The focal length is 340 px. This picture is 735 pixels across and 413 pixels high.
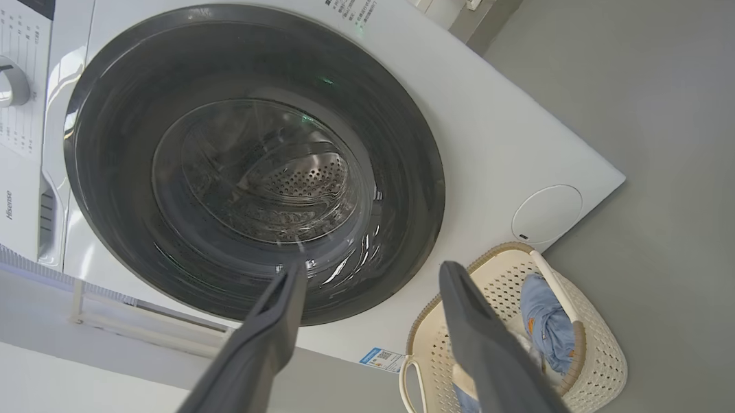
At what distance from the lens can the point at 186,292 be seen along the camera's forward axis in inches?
19.80

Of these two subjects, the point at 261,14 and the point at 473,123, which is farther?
the point at 473,123

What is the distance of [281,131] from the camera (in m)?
0.441

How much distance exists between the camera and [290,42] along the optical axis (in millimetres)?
307

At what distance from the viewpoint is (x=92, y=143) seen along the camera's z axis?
1.190 feet

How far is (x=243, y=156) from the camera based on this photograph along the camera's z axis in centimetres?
46.2

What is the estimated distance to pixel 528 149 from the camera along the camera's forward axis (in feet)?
1.455

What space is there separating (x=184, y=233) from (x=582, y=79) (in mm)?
777

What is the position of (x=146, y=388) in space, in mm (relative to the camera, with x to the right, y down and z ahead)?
(-971, 801, 1423)

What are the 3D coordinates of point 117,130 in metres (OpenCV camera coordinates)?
(-0.275, -0.084, 0.364)

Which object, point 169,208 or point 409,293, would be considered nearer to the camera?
point 169,208

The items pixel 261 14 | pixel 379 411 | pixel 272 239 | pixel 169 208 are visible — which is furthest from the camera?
pixel 379 411

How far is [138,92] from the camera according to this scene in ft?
1.115

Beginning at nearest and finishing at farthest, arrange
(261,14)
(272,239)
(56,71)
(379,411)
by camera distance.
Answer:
(261,14) < (56,71) < (272,239) < (379,411)

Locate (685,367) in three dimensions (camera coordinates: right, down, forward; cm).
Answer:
(34.6, 17.5, 35.5)

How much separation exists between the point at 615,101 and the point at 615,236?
25.8 centimetres

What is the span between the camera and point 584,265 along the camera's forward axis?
0.506 metres

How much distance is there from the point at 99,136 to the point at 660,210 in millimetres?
695

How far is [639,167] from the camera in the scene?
0.499 metres

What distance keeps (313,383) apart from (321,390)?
2.82 inches

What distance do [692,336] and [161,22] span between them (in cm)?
62.7

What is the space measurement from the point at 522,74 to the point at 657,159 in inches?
17.92

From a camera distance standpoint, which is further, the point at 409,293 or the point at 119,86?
the point at 409,293
